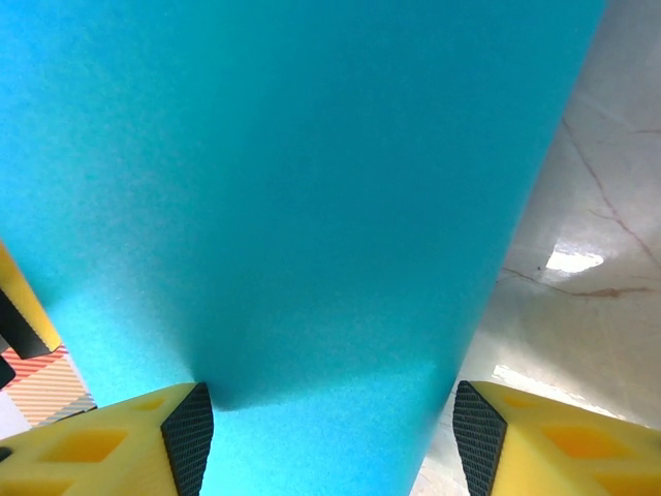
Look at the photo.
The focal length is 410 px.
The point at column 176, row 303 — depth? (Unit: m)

0.086 m

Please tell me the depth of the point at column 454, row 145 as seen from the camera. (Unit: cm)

6.9 cm

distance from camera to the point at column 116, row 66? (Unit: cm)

6.5 cm

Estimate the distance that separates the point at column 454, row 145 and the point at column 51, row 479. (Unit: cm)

8.1 cm

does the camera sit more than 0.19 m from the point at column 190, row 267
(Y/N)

N

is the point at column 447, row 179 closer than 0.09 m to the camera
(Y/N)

Y

